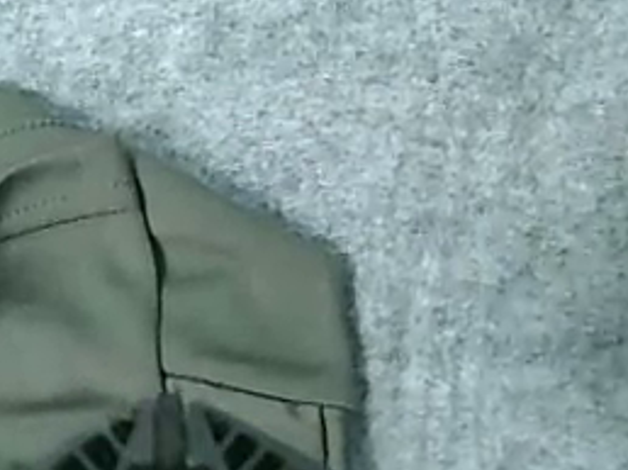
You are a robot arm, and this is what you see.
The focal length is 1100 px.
the spot at pixel (x=298, y=417) further from lens than the spot at pixel (x=212, y=45) No
Does the spot at pixel (x=376, y=176) sit beyond the 12 cm mark from the camera? Yes
Determine whether the spot at pixel (x=497, y=161) is positioned at a distance of less than 60 cm from the camera. Yes
Let me know the depth of the spot at pixel (x=531, y=186). (Unit: centimetres) Roughly is fine. Around 24 cm
Give the depth of the spot at pixel (x=183, y=174) relative to the camera. (Unit: centimetres) Roughly is fine. Around 25 cm
Tell me the distance between the spot at pixel (x=298, y=417) and the spot at pixel (x=497, y=161). (Unit: centimetres) Roughly is fine. Around 7 cm
What distance separates the spot at pixel (x=468, y=376) from the camera (centimetres)? Roughly is fine. Around 24 cm
